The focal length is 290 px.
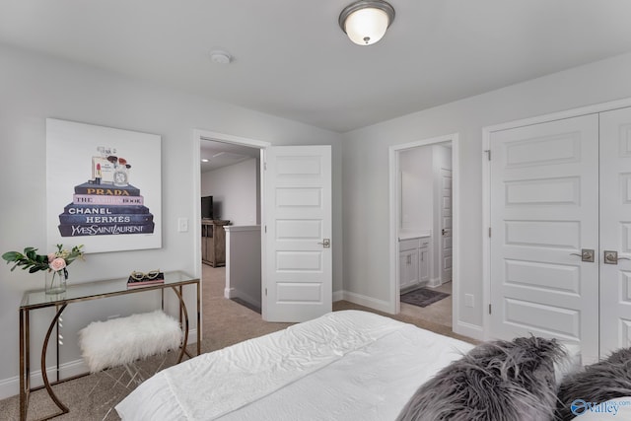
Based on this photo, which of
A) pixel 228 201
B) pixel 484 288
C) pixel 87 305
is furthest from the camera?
pixel 228 201

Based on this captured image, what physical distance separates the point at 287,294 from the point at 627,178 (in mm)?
3220

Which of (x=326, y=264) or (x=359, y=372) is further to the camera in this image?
(x=326, y=264)

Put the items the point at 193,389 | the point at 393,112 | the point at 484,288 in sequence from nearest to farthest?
1. the point at 193,389
2. the point at 484,288
3. the point at 393,112

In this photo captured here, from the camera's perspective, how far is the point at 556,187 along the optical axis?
8.18 ft

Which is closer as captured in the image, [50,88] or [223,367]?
[223,367]

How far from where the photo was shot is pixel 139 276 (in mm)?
2273

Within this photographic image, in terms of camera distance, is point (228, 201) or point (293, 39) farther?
point (228, 201)

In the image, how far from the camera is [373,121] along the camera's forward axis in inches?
150

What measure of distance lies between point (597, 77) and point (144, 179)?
3820 mm

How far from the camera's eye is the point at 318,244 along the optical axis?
3.53 meters

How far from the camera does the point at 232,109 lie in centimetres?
320

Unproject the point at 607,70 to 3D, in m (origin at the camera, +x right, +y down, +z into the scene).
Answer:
(2.25, -1.08, 2.26)

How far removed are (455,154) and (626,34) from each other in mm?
1441

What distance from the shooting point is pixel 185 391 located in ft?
3.58

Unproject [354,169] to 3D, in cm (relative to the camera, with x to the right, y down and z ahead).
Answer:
(56, -59, 420)

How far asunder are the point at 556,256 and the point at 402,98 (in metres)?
2.01

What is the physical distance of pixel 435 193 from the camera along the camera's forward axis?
16.9ft

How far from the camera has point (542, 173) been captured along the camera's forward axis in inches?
101

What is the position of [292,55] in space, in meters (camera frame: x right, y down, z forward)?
(-0.17, -1.16, 2.21)

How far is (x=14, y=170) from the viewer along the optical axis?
207 centimetres

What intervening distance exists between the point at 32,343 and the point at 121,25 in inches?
90.7

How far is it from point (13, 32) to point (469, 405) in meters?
3.06
